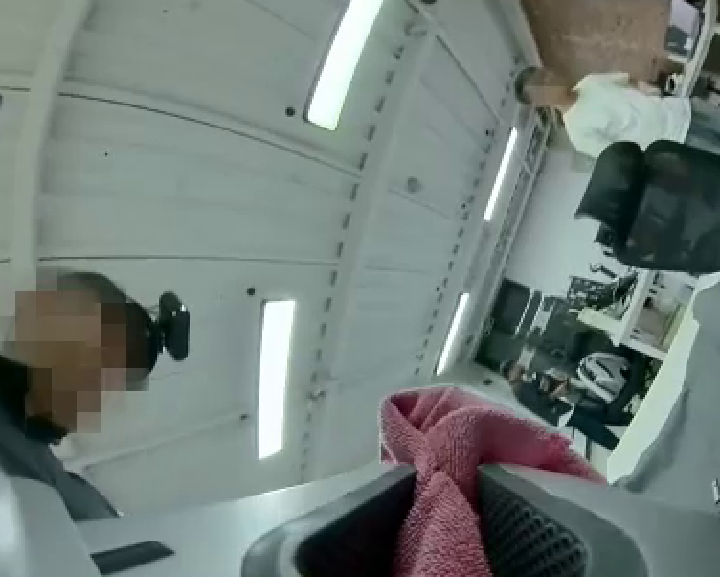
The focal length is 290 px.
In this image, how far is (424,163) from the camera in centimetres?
287.0

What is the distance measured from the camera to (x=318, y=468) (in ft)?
9.70

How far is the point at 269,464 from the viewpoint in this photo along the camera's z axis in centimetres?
270.6

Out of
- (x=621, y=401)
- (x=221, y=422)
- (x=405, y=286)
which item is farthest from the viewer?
(x=405, y=286)

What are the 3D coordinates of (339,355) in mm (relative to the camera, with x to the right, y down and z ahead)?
(-197, 609, 2673)

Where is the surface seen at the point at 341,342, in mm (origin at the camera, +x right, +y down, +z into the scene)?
(-172, 478, 2633)

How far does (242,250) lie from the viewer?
1.96m

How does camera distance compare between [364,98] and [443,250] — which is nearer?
[364,98]

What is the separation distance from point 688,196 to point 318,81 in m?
1.71

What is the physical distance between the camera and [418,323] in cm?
393.2

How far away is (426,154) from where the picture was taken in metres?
2.83

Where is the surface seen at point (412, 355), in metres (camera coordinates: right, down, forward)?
(0.745, 0.983, 4.132)

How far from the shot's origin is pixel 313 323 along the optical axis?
8.531ft

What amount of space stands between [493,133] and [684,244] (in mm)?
3826

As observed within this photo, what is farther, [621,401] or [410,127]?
[410,127]

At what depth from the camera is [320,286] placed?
2.53 metres

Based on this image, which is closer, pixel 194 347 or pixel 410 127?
pixel 194 347

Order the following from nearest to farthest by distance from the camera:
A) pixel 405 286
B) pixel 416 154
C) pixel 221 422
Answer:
pixel 221 422 → pixel 416 154 → pixel 405 286

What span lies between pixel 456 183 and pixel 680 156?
3.03 metres

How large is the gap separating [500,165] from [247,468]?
14.187ft

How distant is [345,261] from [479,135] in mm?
2534

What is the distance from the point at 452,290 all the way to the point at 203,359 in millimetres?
3188

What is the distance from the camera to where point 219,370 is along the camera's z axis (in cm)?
209.0
